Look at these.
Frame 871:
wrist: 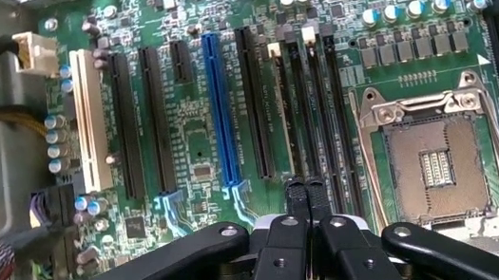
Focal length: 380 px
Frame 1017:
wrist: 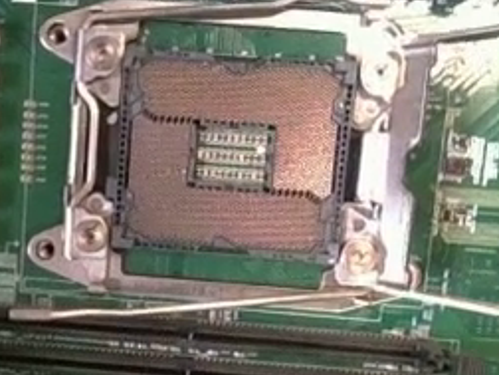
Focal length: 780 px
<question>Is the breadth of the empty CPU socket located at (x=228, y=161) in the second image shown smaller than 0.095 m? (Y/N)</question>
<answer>Y</answer>
